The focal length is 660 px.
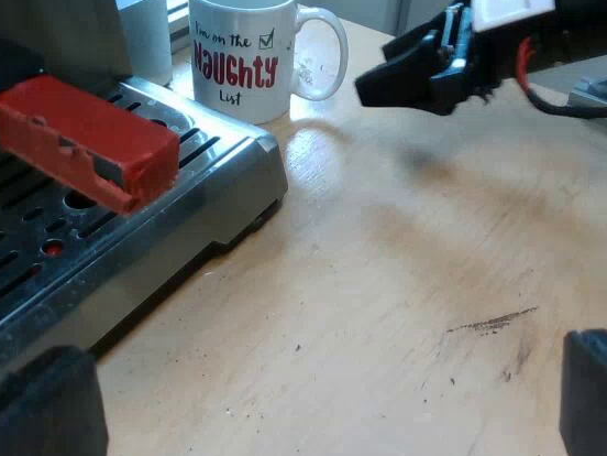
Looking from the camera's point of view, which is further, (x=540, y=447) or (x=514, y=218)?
(x=514, y=218)

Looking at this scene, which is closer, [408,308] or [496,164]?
[408,308]

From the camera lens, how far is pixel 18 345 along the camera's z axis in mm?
292

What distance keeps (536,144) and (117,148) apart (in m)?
0.455

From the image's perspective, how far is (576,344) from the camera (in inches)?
4.39

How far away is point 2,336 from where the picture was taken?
29.1 centimetres

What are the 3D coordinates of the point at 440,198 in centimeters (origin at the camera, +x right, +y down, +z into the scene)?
(9.9, -2.1, 48.2)

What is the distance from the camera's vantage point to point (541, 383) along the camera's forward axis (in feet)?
1.188

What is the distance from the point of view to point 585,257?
0.445m

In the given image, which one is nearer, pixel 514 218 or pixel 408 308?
pixel 408 308

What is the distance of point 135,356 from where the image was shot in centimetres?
35.6

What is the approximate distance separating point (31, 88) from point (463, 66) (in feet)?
0.947

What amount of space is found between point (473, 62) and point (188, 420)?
0.272 metres

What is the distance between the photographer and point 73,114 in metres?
0.171

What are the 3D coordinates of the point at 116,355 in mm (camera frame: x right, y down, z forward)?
(-99, 67, 355)

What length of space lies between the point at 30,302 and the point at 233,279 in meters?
0.129

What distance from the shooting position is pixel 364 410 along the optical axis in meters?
0.340

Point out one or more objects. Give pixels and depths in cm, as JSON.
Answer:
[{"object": "espresso machine", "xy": [55, 3], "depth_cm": 38.6}, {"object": "counter", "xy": [418, 290], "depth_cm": 40.9}]
